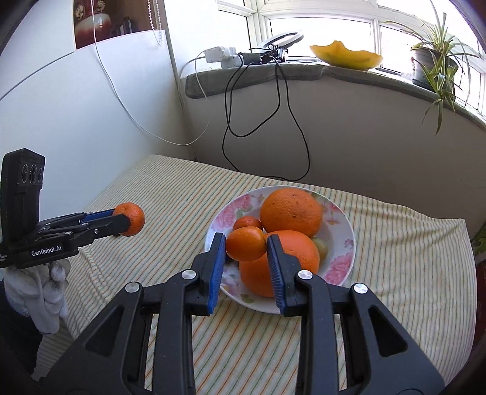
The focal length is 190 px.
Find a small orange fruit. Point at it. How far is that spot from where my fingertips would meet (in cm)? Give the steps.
Where the fingertips would meet: pixel (245, 244), depth ~ 12.9 cm
Small orange fruit: pixel (247, 245), depth ~ 10.3 cm
Forward = object depth - fingertip depth = 10.3 - 12.9 = -2.6 cm
Right of the fingertips ~ 0.1 cm
Down from the fingertips ~ -0.7 cm
Total distance = sqrt(forward**2 + right**2 + down**2) = sqrt((-2.6)**2 + 0.1**2 + (-0.7)**2) = 2.7 cm
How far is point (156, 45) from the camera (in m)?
0.40
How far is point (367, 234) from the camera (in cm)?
21.5
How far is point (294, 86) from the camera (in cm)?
37.3
